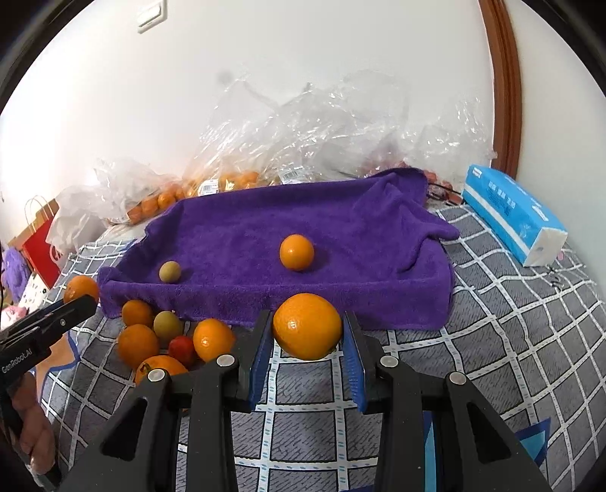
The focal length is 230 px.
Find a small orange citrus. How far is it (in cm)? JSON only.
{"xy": [296, 252], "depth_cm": 20.7}
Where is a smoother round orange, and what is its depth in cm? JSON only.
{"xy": [307, 326], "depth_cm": 9.8}
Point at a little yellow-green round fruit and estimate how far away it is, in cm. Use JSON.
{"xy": [169, 271], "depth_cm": 21.3}
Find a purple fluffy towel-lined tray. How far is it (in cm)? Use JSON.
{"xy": [379, 246], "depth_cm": 23.1}
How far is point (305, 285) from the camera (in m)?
0.157
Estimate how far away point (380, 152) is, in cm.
30.8
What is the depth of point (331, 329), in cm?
10.0
